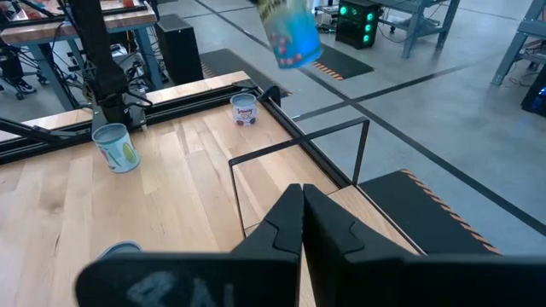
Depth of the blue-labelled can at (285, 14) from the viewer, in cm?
33.8cm

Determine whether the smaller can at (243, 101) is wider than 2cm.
yes

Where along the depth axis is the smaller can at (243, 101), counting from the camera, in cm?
69.7cm

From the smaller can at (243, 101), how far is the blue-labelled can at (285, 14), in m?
0.372m

